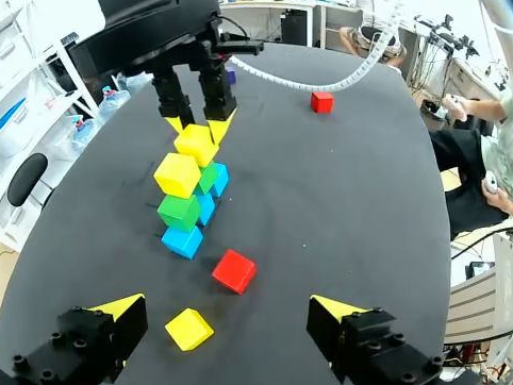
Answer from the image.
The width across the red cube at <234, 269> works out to 3.6 centimetres.
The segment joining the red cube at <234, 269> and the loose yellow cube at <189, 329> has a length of 7.0 centimetres.
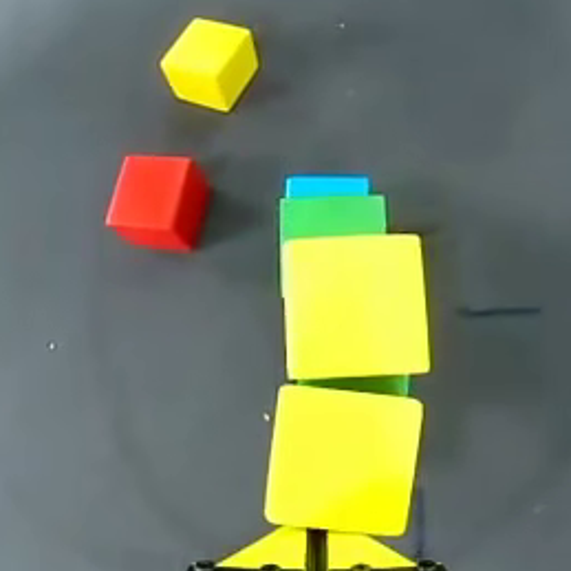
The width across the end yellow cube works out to 3.0 centimetres.
